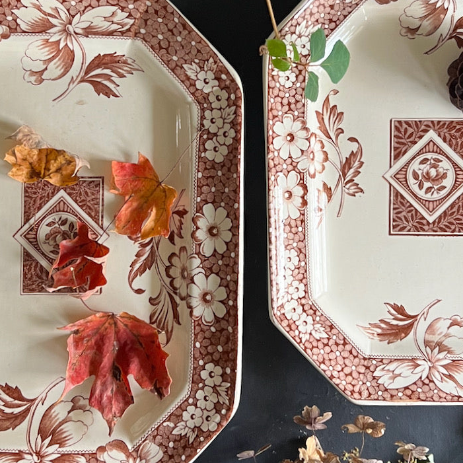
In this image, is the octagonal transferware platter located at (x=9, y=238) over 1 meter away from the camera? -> no
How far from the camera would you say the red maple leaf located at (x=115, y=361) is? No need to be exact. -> 0.64 meters
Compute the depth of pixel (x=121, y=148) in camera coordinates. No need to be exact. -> 0.65 meters
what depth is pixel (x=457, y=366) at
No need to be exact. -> 0.64 meters
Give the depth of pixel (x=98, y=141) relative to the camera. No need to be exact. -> 0.65 meters
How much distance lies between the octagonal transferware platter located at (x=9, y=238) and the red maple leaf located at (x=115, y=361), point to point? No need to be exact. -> 0.12 meters
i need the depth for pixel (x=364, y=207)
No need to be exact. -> 0.65 meters
